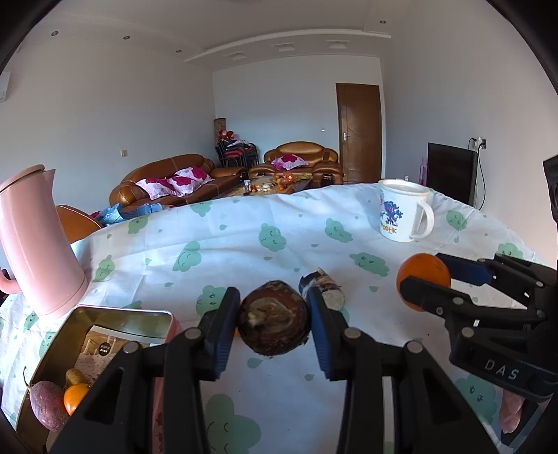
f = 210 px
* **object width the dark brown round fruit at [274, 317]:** 3.6 centimetres
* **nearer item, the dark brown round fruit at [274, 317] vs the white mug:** the dark brown round fruit
